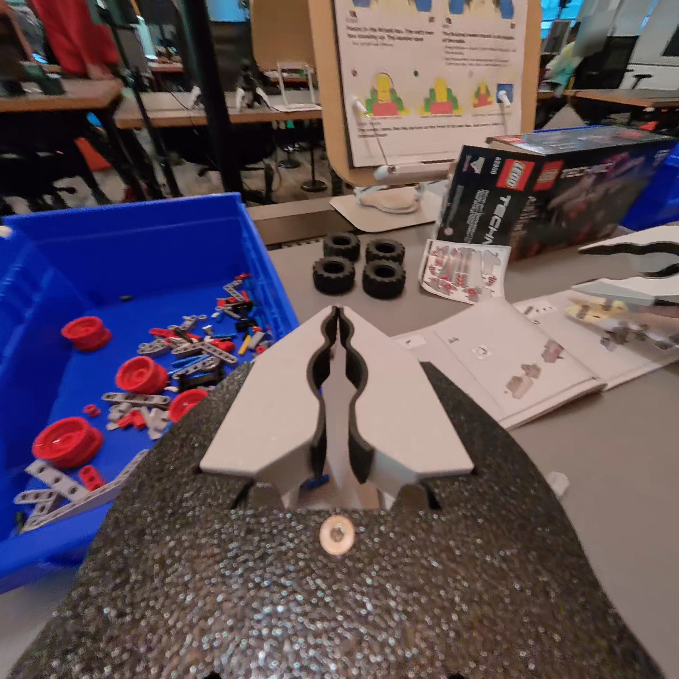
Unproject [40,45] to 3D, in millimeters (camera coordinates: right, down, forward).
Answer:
(-2695, -2650, 2571)

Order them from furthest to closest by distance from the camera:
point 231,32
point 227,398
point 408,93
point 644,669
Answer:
1. point 231,32
2. point 408,93
3. point 227,398
4. point 644,669

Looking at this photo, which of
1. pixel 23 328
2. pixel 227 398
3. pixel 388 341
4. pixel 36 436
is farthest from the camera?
pixel 23 328

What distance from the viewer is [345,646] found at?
39mm

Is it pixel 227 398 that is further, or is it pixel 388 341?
pixel 388 341

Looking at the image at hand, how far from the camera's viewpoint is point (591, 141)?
1.193 ft

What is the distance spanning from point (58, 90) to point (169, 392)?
161.7 cm

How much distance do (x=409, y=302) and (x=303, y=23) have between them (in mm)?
1570

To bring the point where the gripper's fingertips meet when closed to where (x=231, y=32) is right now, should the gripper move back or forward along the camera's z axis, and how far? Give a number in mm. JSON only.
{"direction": "forward", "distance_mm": 1723}

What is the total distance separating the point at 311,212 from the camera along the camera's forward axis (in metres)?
0.538

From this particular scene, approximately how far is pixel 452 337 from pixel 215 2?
5926mm

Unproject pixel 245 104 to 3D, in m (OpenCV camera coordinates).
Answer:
(-0.456, -1.137, 1.378)

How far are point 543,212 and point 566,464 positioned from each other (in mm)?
321

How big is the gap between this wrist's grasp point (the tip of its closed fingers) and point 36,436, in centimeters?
25.1

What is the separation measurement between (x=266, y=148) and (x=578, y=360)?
1.833 metres

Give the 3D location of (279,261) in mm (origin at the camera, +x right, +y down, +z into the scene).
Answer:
(-88, -113, 415)

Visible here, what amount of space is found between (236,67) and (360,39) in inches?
87.42

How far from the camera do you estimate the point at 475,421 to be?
7.6 cm

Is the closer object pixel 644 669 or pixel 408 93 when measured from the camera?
pixel 644 669

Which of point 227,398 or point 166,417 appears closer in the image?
point 227,398

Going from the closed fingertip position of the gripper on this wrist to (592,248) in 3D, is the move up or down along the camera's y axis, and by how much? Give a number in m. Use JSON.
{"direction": "up", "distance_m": 0.085}

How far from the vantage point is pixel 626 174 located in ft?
1.277

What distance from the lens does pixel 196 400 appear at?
233mm

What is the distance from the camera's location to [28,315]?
244 millimetres

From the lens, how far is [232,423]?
0.246ft

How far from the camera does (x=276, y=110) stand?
4.473 feet

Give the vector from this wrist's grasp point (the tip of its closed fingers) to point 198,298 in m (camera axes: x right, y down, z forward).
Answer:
(-0.171, -0.035, 0.193)
